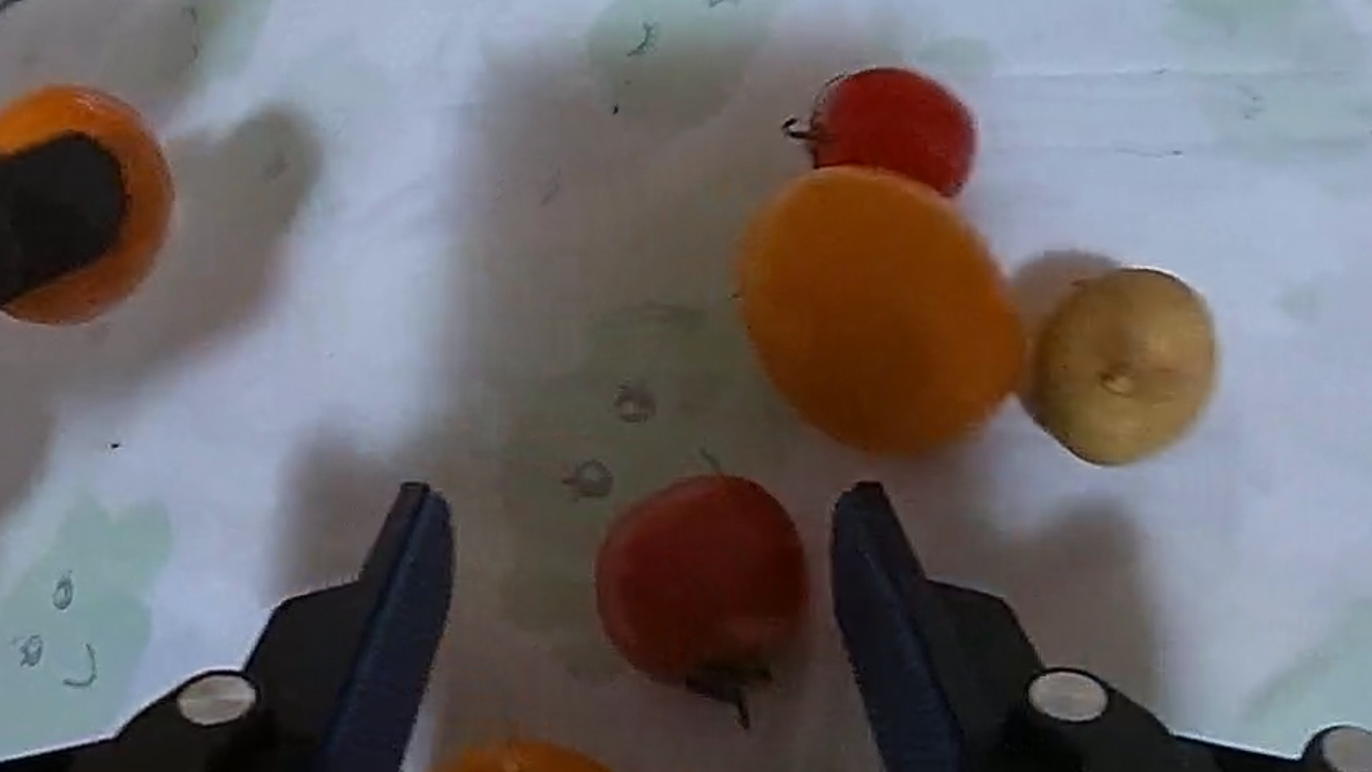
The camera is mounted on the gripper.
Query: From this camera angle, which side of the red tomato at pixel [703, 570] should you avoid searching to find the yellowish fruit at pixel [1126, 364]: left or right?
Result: left
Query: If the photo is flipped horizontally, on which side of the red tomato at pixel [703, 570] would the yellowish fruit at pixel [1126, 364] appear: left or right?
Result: left
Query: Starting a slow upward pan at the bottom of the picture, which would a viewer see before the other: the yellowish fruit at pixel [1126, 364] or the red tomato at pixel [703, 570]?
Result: the red tomato
